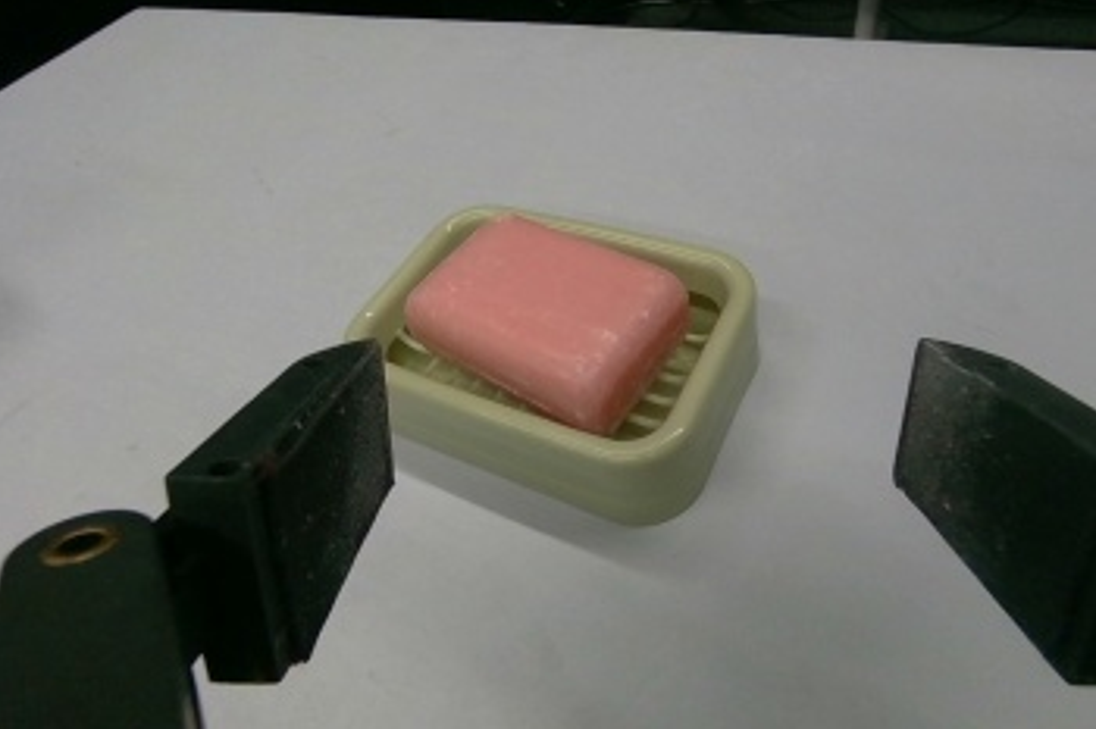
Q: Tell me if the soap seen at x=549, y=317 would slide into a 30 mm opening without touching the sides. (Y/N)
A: N
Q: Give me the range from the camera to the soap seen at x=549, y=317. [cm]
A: Roughly 19.5 cm.
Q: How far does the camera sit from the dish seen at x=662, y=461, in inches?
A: That's 7.0 in.
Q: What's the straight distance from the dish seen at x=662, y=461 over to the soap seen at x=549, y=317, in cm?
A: I'd say 5.2 cm.
